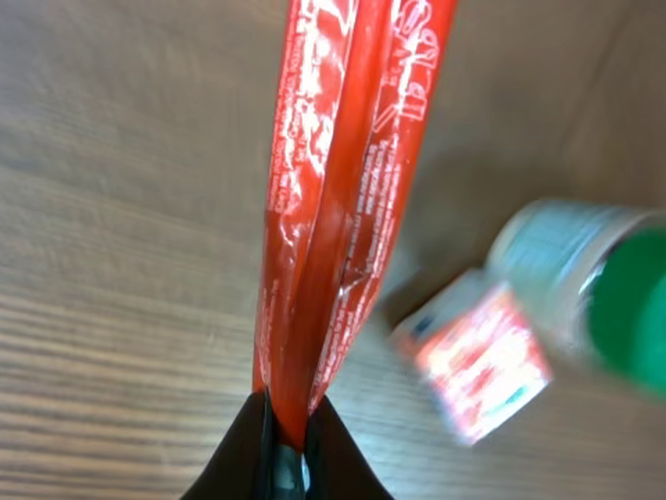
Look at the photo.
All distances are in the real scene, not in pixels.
- est. distance pixel (508, 356) to pixel (211, 214): 166 millimetres
- closer to viewer pixel (211, 214) vs pixel (582, 142): pixel (211, 214)
- nearest pick (pixel (619, 171), pixel (476, 178)): pixel (476, 178)
- pixel (215, 163) distance from viewpoint: 180 millimetres
- pixel (508, 356) camera range: 240 millimetres
